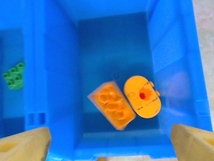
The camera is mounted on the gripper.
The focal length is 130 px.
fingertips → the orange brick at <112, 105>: 7.9 centimeters
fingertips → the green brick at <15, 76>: 21.0 centimeters
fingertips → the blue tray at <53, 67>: 9.2 centimeters
